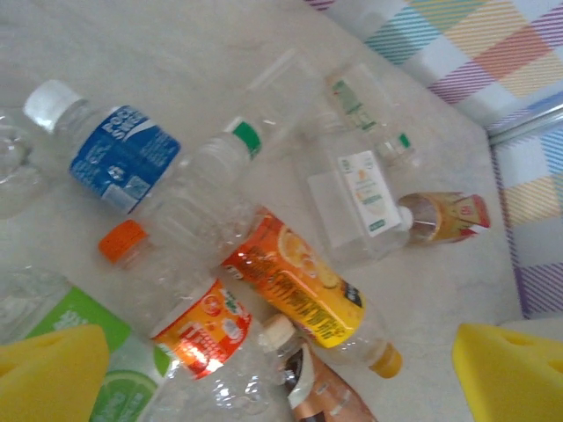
How far should the hand move laterally to line up with the orange-labelled bottle seen at <299, 285>? [cm]
1.7 cm right
Does the red-labelled bottle seen at <208, 334> lie on the left-hand or right-hand side of the gripper?
Left
Give me the in-plane correction for aiming the gripper at the blue-labelled bottle seen at <119, 158>. [cm]
9.7 cm left / 0.9 cm up
Determine the axial distance between the fingertips and the red-labelled bottle seen at <208, 334>. [cm]
Roughly 9.4 cm
Ignoring left-right and up-down, how far ahead of the fingers along the gripper's pointing direction is the blue-labelled bottle seen at <119, 158>? [cm]
Roughly 13.6 cm
